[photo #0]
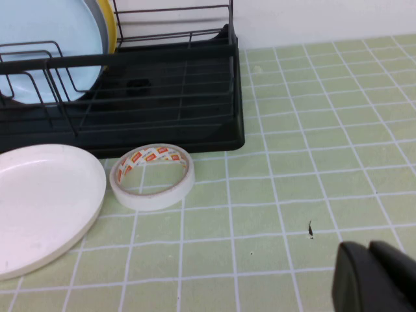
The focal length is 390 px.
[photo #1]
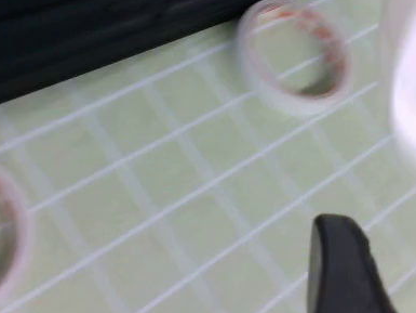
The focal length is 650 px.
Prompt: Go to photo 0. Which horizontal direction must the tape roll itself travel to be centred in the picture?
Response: right

